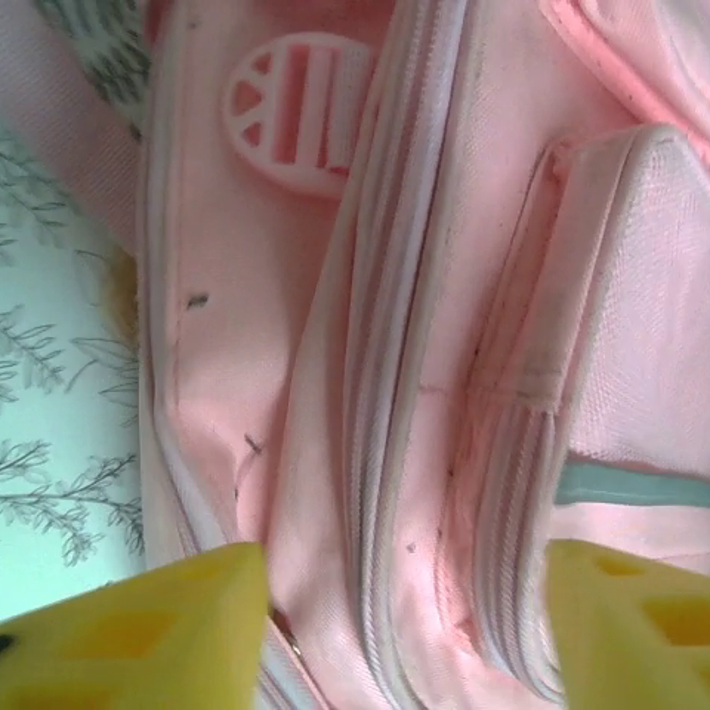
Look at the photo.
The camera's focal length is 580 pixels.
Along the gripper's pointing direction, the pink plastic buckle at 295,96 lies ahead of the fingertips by 6 centimeters.
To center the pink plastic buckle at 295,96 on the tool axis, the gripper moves 2 centimeters left and 7 centimeters up.
